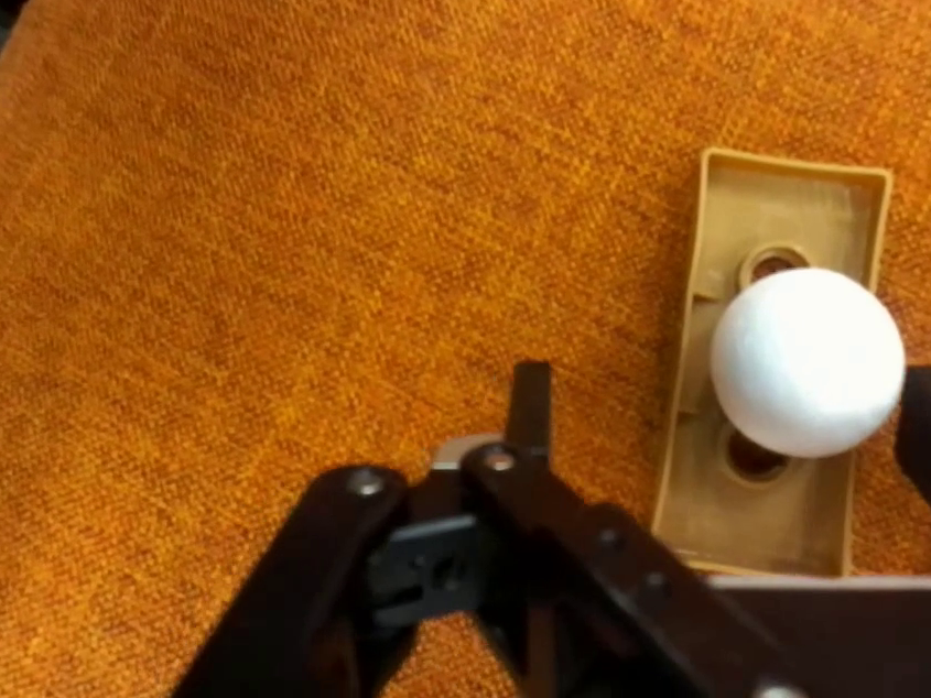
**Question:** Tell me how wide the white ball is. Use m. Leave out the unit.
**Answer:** 0.037

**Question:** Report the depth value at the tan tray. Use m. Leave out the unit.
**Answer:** 0.186

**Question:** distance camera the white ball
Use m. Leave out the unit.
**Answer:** 0.150

